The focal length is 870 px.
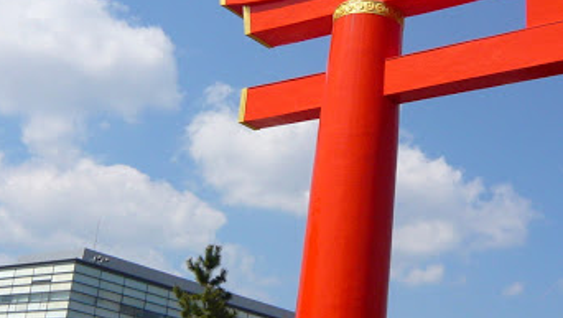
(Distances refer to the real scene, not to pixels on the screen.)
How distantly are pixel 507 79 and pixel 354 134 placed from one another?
94.1 inches

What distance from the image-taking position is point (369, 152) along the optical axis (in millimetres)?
12867

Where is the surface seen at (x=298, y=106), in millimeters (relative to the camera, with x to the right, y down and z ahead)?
(294, -870, 14308)

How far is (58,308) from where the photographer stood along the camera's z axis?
57.1 metres

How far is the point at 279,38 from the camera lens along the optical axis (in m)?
15.5

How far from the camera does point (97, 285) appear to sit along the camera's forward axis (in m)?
58.4

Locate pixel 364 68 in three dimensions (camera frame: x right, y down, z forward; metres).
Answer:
(1.30, -1.41, 13.43)

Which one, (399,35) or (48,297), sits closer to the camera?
(399,35)

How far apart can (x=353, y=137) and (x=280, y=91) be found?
209 cm

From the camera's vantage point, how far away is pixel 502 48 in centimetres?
1227

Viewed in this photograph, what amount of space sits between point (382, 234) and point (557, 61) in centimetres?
347

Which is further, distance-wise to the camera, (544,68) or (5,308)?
(5,308)

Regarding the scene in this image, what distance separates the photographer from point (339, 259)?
12.3 m

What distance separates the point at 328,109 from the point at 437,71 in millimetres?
1787

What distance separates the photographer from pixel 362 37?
13.7 meters

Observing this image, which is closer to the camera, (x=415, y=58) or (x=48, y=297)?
(x=415, y=58)

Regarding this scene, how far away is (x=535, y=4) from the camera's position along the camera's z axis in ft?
41.0

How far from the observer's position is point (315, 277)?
491 inches

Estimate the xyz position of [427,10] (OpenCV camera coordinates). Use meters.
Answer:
(2.42, -2.45, 14.22)

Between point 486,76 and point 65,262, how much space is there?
5004cm

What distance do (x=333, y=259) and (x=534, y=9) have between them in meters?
4.68
